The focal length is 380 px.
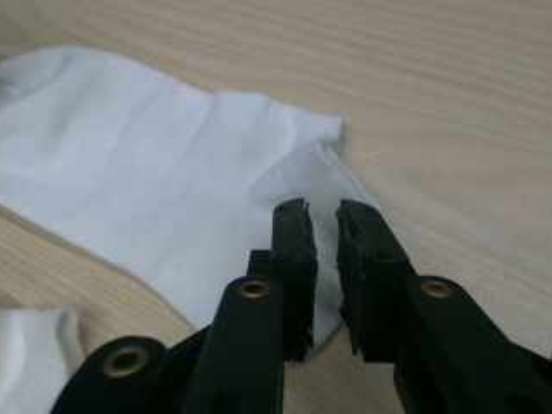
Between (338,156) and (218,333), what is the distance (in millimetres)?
93

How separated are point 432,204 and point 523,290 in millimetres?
38

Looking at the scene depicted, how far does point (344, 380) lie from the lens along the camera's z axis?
0.106 meters

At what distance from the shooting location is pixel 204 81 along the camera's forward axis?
16.8cm

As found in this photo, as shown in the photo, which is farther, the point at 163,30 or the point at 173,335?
the point at 163,30

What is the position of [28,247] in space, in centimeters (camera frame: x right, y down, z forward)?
(-9.0, 1.5, 13.8)

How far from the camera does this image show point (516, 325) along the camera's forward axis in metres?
0.107

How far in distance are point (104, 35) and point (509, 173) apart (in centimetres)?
19.5

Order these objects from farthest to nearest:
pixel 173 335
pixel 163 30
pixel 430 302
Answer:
pixel 163 30 > pixel 173 335 > pixel 430 302

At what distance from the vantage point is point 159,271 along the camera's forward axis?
128 mm

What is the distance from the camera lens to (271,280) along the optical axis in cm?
7.1

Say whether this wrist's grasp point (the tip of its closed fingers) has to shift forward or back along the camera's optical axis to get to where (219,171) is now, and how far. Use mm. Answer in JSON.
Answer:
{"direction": "forward", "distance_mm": 22}

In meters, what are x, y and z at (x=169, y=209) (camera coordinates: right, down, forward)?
(-0.039, 0.001, 0.138)

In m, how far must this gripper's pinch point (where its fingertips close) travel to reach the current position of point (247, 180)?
0.032

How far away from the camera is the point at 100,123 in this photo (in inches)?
6.39

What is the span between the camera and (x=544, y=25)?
16.2cm

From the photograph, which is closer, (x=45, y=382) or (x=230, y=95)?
(x=45, y=382)

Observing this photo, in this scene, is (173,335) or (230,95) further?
(230,95)

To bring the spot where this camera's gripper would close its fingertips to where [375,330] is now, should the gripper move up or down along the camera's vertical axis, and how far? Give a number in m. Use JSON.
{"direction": "down", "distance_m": 0.018}

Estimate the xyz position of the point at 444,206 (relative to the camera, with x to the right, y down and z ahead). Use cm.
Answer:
(5.8, 0.0, 12.8)

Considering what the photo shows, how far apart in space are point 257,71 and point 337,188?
0.265 ft

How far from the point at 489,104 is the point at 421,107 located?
26mm

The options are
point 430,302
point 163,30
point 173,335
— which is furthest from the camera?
point 163,30

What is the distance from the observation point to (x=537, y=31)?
0.161 metres

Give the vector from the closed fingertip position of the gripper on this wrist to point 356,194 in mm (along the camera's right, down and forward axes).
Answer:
(12, -10, 4)

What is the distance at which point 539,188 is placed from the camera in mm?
126

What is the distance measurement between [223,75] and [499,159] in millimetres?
118
